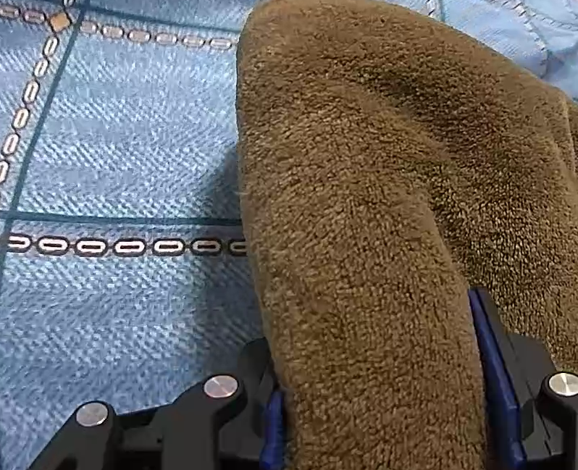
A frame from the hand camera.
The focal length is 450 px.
Depth reading at the blue checked bedspread located at <35, 114>? No need to be exact.
Approximately 7 inches.
What depth would a depth sensor at the camera report for the spot at <404, 344>? No need to be exact.
Approximately 4 inches.
Calculate the distance from the fuzzy brown fleece pants located at <400, 171> to the blue checked bedspread located at <35, 114>. No need to be exact.
Approximately 7 inches.
From this vantage point, how far off is the spot at <572, 196>? No need to be exact.
Approximately 5 inches.
